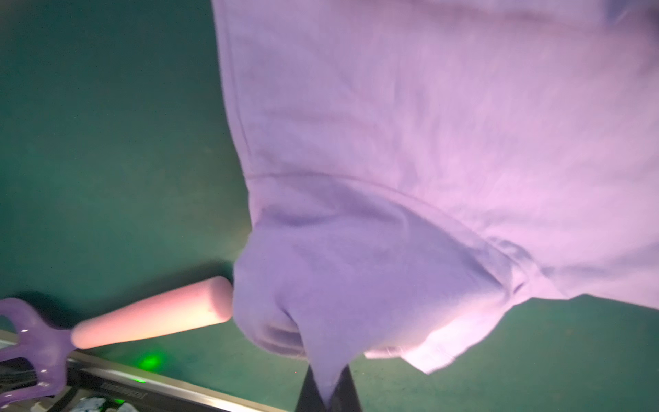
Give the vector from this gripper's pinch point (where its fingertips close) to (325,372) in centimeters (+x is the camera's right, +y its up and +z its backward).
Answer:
(0.0, 0.1, 1.7)

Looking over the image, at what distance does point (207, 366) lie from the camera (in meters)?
0.178

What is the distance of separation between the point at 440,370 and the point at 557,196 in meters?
0.131

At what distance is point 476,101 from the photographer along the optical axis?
0.112 meters

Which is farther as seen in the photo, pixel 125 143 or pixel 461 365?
pixel 461 365

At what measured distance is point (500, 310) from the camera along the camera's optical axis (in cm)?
14.6

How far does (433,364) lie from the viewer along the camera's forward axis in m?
0.164

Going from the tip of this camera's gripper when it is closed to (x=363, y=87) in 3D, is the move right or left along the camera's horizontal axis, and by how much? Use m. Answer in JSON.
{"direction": "right", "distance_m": 0.019}

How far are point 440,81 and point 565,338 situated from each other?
7.09 inches

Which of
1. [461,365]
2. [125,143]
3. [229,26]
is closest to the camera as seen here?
[229,26]

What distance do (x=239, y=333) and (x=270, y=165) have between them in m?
0.119

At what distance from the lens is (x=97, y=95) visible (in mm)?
125

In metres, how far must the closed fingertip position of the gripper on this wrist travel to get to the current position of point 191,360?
0.144

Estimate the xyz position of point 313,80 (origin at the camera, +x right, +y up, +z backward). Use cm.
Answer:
(-0.7, 6.0, -11.4)

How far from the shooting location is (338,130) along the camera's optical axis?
12.0cm

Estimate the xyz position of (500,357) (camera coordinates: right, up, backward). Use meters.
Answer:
(0.122, -0.097, -0.163)

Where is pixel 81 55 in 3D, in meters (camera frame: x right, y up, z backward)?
(-0.128, 0.076, -0.120)

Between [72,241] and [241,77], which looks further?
[72,241]

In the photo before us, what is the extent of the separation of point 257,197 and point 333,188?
0.044 m

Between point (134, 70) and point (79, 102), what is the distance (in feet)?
0.125

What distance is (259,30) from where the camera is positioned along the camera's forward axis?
4.31 inches

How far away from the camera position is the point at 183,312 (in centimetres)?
13.4

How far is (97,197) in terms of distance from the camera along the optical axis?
142 millimetres

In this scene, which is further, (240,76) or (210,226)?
(210,226)

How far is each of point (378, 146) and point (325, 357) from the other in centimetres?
9.4

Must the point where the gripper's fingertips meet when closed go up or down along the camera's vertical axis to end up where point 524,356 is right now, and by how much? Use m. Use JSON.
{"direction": "down", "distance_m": 0.045}

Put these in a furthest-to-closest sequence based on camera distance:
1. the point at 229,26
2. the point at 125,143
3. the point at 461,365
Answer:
the point at 461,365
the point at 125,143
the point at 229,26
